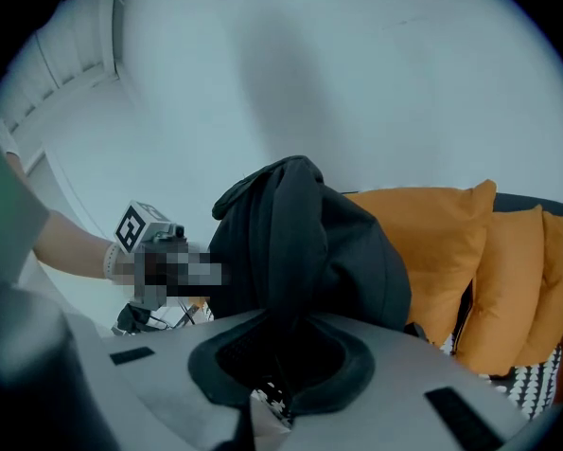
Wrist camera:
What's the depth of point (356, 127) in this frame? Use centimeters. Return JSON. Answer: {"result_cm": 29.7}
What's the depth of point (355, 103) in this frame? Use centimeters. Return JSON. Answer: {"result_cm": 25.7}
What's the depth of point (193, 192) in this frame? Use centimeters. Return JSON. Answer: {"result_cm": 103.8}
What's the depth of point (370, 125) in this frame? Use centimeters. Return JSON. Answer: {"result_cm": 27.2}
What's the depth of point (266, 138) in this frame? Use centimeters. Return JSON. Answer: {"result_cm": 48.0}
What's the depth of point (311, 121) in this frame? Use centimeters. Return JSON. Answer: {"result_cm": 35.3}
